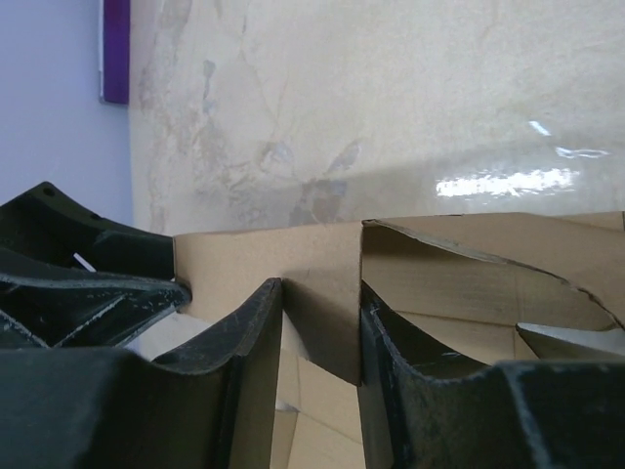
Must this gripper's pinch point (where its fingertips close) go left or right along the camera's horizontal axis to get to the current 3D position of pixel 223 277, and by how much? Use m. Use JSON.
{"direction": "left", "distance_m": 0.047}

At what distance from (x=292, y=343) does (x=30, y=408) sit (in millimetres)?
116

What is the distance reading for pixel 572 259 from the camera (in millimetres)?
144

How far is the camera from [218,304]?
7.83 inches

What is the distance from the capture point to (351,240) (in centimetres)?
11.8

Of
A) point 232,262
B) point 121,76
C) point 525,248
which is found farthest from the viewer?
point 121,76

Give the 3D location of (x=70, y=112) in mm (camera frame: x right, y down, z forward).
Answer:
(-428, -219, 652)

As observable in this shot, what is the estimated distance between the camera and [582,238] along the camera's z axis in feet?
0.47

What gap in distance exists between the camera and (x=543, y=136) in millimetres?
157

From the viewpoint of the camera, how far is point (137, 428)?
0.04m

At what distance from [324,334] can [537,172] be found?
0.367 ft

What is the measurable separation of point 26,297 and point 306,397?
0.19m

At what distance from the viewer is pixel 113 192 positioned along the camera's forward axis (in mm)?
695

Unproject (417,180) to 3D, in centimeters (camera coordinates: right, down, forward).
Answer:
(5.2, -3.2, 20.7)

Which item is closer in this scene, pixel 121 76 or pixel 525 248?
pixel 525 248

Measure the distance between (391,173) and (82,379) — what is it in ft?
0.67

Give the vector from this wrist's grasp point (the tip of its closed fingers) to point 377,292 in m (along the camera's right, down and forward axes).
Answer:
(0.034, 0.012, 0.073)

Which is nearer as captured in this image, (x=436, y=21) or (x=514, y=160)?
(x=514, y=160)

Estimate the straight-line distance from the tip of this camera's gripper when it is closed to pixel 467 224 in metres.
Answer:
0.08

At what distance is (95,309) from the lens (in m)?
0.22

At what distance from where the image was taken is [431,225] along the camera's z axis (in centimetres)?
18.5

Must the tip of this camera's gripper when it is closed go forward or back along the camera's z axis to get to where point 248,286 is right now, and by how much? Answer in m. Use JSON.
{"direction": "forward", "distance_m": 0.021}

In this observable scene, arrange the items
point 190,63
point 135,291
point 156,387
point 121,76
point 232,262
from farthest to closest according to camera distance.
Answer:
point 121,76 → point 190,63 → point 135,291 → point 232,262 → point 156,387

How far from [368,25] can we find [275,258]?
0.16 meters

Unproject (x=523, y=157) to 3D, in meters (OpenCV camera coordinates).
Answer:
(0.087, -0.035, 0.163)

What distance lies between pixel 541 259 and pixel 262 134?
0.805 feet
